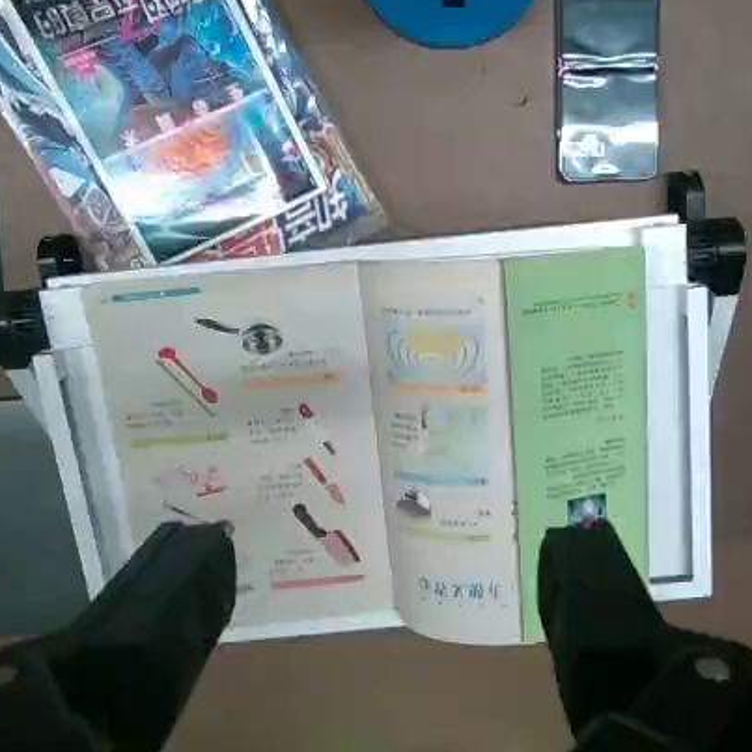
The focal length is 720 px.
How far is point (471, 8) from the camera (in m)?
0.517
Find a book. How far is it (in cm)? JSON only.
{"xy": [392, 418], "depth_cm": 44.0}
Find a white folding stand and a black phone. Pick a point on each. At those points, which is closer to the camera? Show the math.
White folding stand: pixel (682, 418), depth ~ 46.6 cm
Black phone: pixel (607, 55), depth ~ 52.8 cm
Depths: 46.6 < 52.8
Answer: white folding stand
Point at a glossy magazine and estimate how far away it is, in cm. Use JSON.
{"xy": [150, 55], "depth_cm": 50.4}
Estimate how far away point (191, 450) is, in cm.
45.8
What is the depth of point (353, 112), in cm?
53.9
